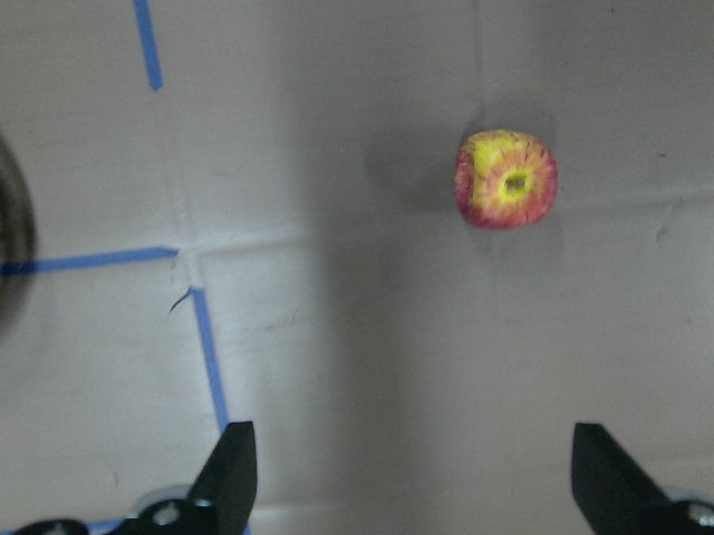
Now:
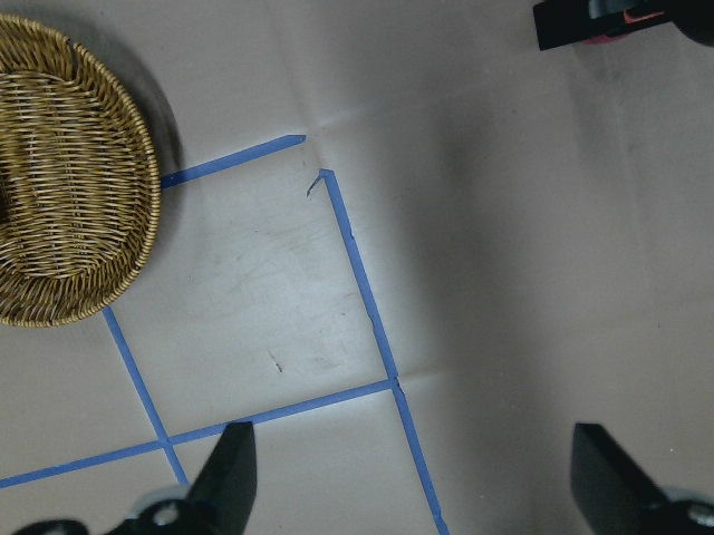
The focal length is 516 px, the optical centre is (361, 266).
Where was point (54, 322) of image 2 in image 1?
out of view
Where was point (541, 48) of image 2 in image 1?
moved
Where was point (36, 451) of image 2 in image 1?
out of view
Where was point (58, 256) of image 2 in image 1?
out of view
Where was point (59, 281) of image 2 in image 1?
out of view
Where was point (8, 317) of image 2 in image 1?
out of view
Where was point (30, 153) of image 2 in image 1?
out of view
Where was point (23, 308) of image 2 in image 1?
out of view
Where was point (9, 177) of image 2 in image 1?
out of view
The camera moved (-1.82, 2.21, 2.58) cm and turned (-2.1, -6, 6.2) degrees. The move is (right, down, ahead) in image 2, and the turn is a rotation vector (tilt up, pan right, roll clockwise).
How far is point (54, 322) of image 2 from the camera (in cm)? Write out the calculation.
Match in image 1: out of view, so can't triangulate
Estimated depth ≈ 44.7 cm
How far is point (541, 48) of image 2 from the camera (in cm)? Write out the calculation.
Match in image 1: it moved, so can't triangulate
Estimated depth ≈ 36.9 cm
